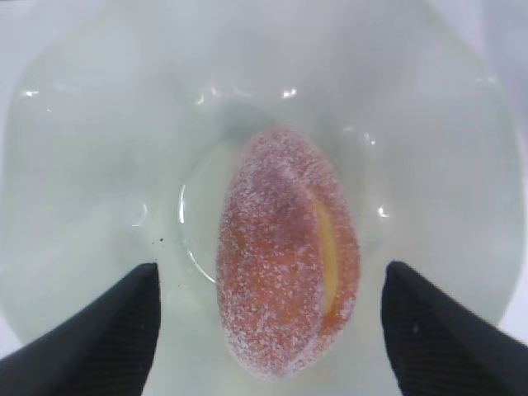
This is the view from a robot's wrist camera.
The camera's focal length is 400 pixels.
Quick one: is the bread under 2.8 cm wide?
(a) No (b) Yes
(a) No
Give an estimate of the overall length of the bread.
(a) 2.6 cm (b) 5.4 cm (c) 11.5 cm (d) 24.4 cm
(c) 11.5 cm
